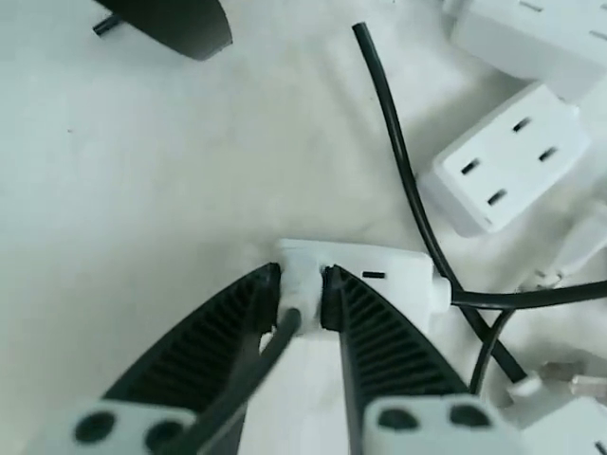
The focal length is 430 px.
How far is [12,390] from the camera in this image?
13.5 centimetres

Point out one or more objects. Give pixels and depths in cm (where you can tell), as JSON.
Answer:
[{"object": "table", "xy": [143, 190], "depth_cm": 13.8}, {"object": "black lead", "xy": [398, 142], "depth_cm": 13.5}, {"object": "white cabled block", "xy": [379, 285]}, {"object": "white outlet socket", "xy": [507, 156], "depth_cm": 12.4}]

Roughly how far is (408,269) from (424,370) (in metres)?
0.047

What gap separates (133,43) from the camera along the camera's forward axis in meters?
0.138

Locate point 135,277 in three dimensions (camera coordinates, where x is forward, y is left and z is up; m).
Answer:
(0.137, 0.057, -0.016)

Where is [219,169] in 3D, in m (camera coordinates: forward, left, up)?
(0.139, 0.031, 0.019)

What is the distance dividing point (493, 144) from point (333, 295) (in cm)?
6.3

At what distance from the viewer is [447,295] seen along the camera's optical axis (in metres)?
0.135

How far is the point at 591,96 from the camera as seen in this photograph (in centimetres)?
14.7

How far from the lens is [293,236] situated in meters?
0.140

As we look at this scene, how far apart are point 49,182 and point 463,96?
0.451 ft

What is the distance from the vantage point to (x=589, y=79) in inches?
4.95

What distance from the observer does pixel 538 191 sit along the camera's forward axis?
0.124 meters

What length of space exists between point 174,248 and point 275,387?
0.056 metres

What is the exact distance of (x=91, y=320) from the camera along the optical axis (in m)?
0.136

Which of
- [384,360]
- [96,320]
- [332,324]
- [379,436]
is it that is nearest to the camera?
[379,436]

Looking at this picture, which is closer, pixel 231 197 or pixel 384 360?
pixel 384 360

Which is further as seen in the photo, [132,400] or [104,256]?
[104,256]
